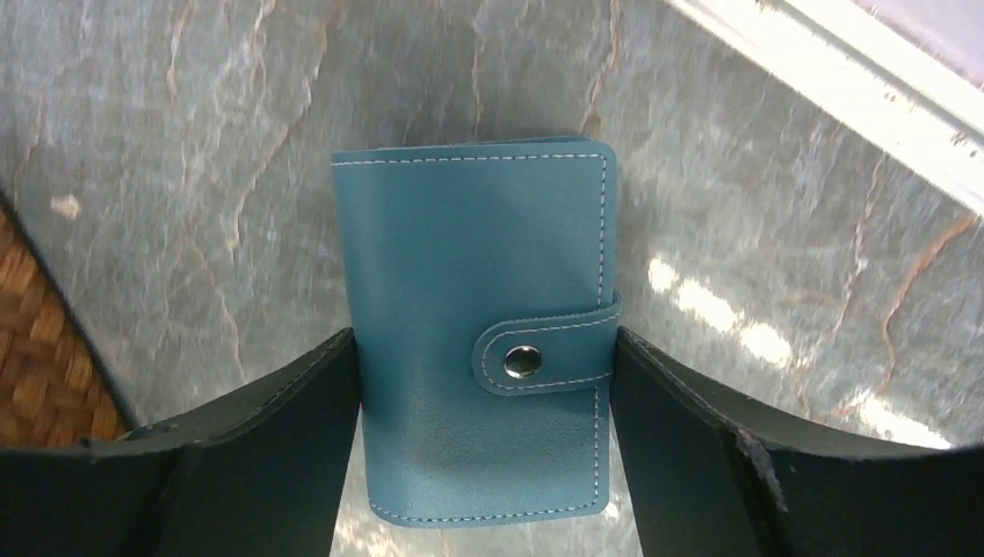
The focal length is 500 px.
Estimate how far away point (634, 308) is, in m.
0.152
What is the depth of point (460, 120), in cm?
14.6
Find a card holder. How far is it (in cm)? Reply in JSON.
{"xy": [476, 223], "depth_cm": 12.0}
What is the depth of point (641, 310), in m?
0.152
